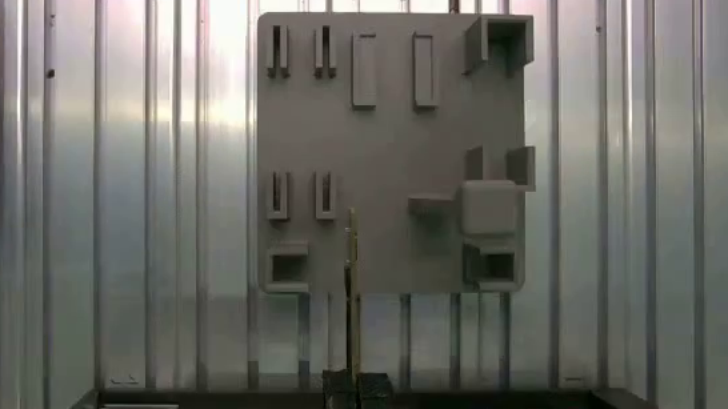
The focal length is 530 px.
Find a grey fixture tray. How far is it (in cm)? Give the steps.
Pixel: (392, 112)
Opposite edges: (396, 15), (396, 293)
Size in the image = 293 - 15 = 278 px
Physical size ~ 21.6 cm
Depth = focal length * physical size / size in the image = 530 * 21.6 / 278 = 41.2 cm
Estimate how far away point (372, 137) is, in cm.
40.7
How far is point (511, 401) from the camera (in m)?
0.396
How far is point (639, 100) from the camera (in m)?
0.420
